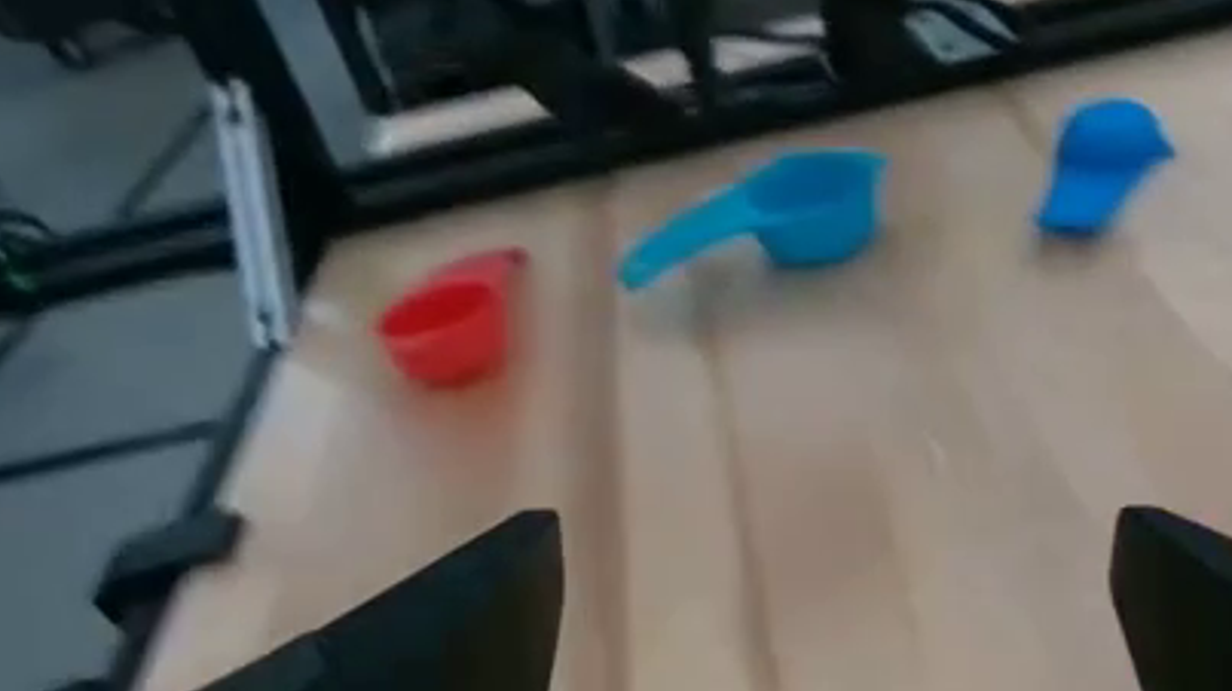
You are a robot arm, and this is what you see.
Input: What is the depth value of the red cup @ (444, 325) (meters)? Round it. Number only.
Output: 0.47
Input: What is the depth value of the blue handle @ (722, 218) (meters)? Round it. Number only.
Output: 0.47
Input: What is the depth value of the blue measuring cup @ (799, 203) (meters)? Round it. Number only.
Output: 0.49
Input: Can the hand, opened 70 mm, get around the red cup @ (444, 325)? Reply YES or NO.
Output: YES
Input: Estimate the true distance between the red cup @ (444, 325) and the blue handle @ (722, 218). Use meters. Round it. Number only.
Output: 0.14
